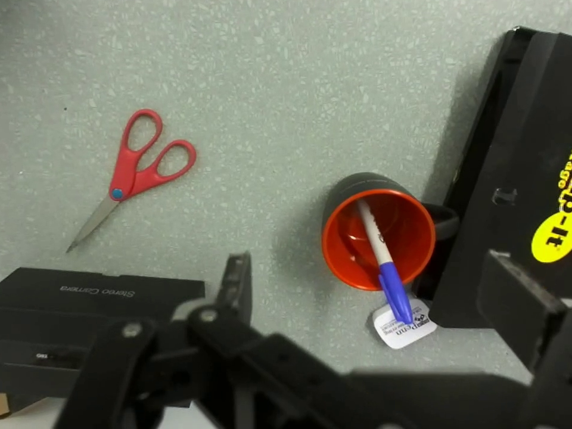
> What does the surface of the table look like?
It is grey-green with small, pale speckles scattered all over it.
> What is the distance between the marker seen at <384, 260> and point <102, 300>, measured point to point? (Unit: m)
0.265 metres
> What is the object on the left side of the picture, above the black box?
It is a pair of scissors with red handles.
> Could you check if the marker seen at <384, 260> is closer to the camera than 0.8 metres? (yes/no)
yes
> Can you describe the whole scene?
A robot's black gripper reaches in from the bottom over a speckled tabletop. Red-handled scissors lie on the left above a black box, and a dark mug with an orange inside lies tipped over with a white and blue marker in it. Another black box, with a yellow oval label, is at the right edge.
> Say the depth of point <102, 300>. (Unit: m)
0.413 metres
